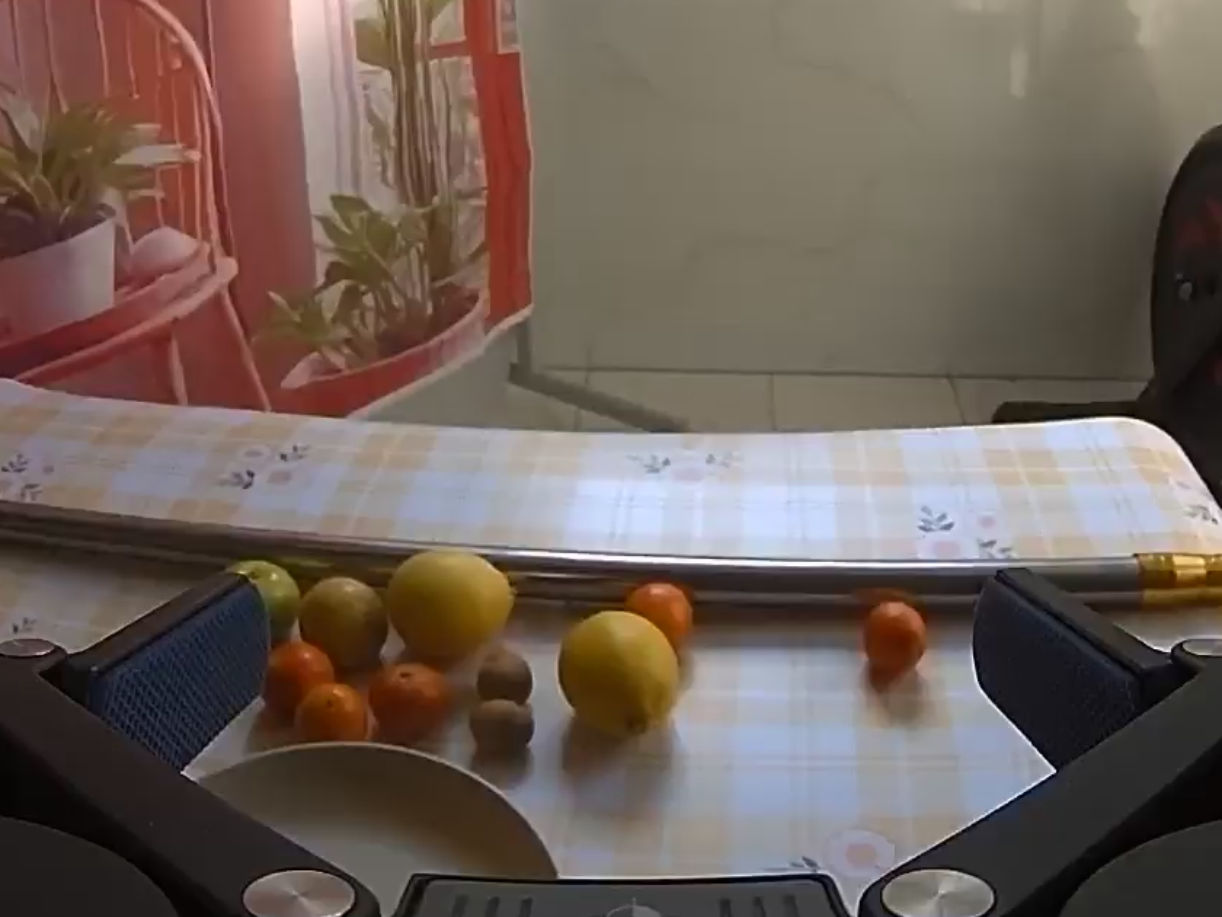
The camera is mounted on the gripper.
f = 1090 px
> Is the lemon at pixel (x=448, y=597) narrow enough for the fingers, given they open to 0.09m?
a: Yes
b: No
a
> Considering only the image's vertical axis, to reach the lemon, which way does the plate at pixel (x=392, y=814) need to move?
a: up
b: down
a
